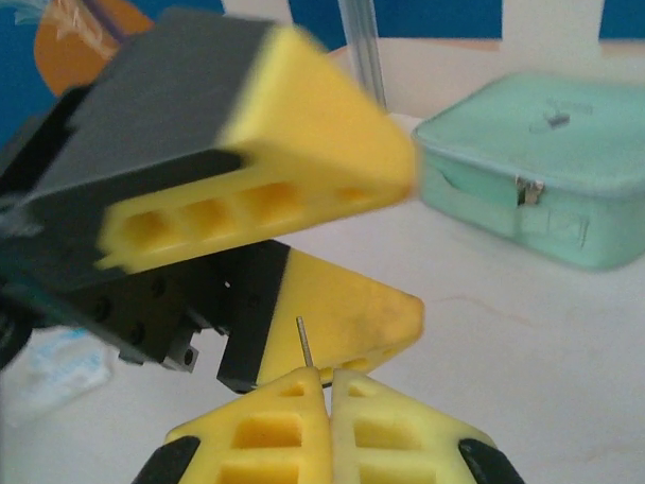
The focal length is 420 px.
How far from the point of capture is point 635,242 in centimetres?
36.3

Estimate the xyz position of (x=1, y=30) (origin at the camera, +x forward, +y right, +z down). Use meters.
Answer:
(0.485, -0.376, -0.248)

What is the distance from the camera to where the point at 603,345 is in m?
0.318

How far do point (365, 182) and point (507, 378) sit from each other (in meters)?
0.298

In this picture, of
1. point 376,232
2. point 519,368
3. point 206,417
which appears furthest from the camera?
point 376,232

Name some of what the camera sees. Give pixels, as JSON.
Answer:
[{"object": "key", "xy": [304, 344]}]

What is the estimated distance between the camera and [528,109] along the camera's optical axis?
0.471 m

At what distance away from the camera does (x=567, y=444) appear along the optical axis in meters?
0.269

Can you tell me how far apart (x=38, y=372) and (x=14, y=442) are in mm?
81

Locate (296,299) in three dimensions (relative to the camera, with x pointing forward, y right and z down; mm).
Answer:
(162, -10, 22)

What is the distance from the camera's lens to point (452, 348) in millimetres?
349

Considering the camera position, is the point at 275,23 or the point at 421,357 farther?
the point at 421,357

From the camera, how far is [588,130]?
40.6cm

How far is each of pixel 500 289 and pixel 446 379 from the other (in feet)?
0.366

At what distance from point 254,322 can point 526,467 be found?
220 mm

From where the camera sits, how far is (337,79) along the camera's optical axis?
80 mm

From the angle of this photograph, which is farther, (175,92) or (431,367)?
(431,367)

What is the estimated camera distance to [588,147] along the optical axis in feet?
1.253
